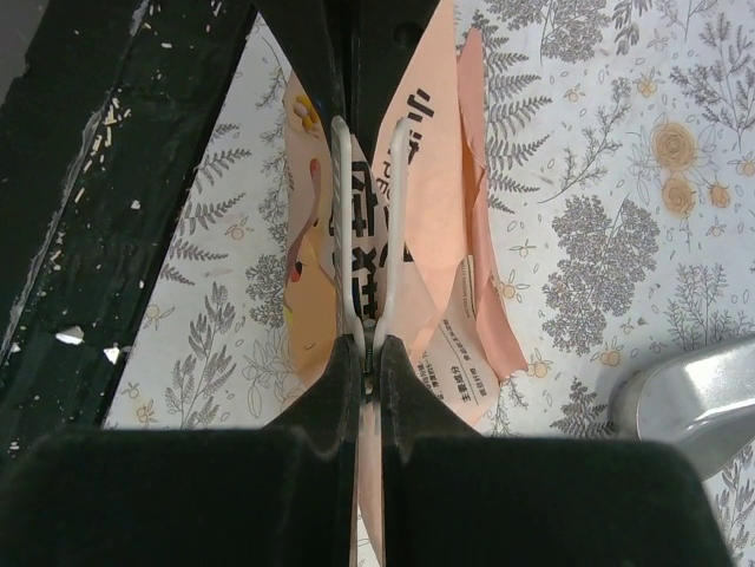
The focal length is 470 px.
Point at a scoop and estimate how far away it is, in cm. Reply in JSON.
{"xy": [690, 402], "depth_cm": 35.0}
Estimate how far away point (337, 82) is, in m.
0.142
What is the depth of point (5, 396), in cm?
27.8
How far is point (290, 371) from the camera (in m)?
0.305
